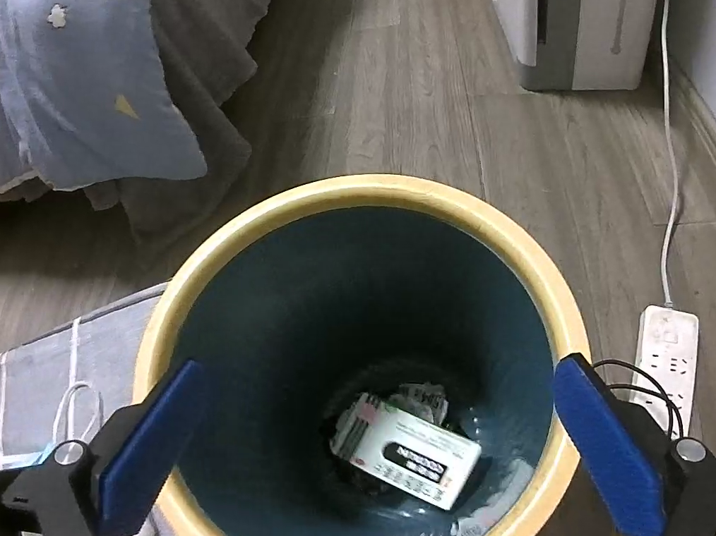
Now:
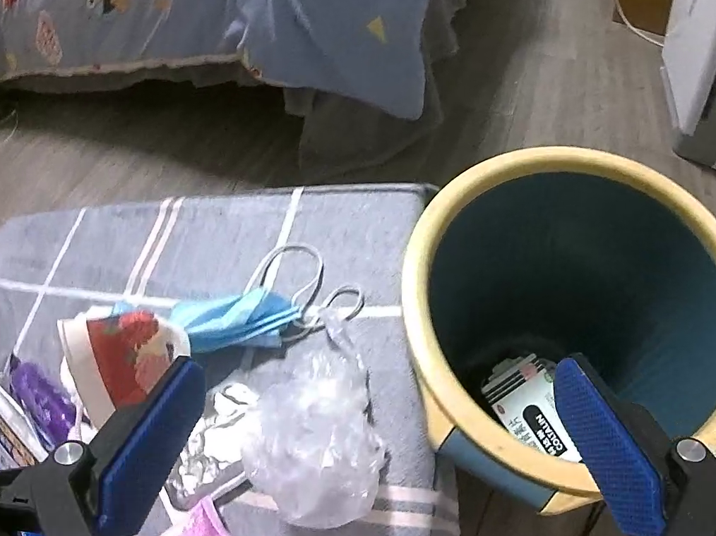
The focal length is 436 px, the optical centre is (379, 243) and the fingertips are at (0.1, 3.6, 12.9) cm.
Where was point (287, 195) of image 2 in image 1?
[69, 329]
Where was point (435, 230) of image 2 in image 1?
[161, 344]
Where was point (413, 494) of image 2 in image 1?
out of view
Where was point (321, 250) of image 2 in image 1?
[96, 382]
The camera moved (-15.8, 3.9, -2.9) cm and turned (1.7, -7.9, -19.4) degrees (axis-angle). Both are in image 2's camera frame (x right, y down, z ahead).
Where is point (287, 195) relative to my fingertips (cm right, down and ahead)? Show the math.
Match in image 1: (69, 329)
Lens distortion: too large to triangulate
Estimated depth ≈ 36.6 cm
Right of the camera = (x − centre x) × depth / focal length = (287 − 379) × 36.6 / 436 = -7.7 cm
Down from the camera = (y − centre y) × depth / focal length = (195 − 243) × 36.6 / 436 = -4.0 cm
From the fingertips = (right, down, depth) − fingertips = (-7.7, -4.0, 36.6) − (0.1, 3.6, 12.9) = (-7.8, -7.6, 23.7) cm
Would the fingertips close on that exact spot? no
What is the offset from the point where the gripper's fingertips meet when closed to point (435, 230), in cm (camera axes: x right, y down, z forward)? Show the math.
Match in image 1: (161, 344)
Lens distortion: too large to triangulate
Estimated depth ≈ 28.5 cm
Right of the camera = (x − centre x) × depth / focal length = (435 − 379) × 28.5 / 436 = 3.7 cm
Down from the camera = (y − centre y) × depth / focal length = (230 − 243) × 28.5 / 436 = -0.8 cm
From the fingertips = (right, down, depth) − fingertips = (3.7, -0.8, 28.5) − (0.1, 3.6, 12.9) = (3.6, -4.4, 15.6) cm
Would the fingertips close on that exact spot? no
